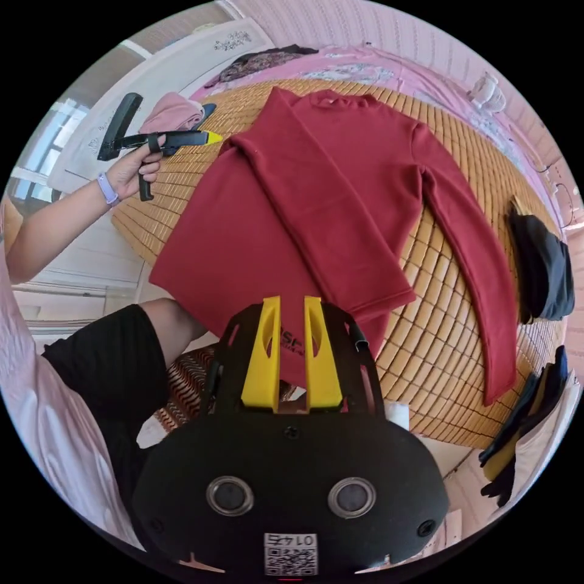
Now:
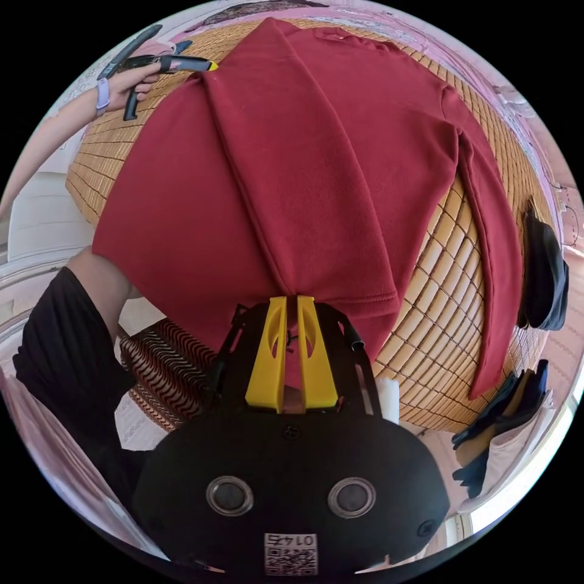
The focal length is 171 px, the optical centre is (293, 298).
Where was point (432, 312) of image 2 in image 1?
[419, 320]
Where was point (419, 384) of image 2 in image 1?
[424, 389]
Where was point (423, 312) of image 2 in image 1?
[411, 321]
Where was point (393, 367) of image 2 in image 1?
[394, 372]
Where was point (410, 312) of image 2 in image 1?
[399, 321]
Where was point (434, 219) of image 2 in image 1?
[406, 247]
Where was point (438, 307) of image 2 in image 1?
[425, 316]
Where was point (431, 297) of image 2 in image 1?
[416, 308]
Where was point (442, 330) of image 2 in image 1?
[434, 336]
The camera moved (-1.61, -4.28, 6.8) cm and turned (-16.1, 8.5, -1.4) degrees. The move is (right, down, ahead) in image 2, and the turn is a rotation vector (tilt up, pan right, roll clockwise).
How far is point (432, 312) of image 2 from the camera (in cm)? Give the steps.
In image 1: (419, 320)
Lens distortion: too large to triangulate
Depth by eye ~ 16.6 cm
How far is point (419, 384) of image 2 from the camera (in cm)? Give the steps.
In image 1: (424, 389)
Lens distortion: too large to triangulate
Depth by eye ~ 19.2 cm
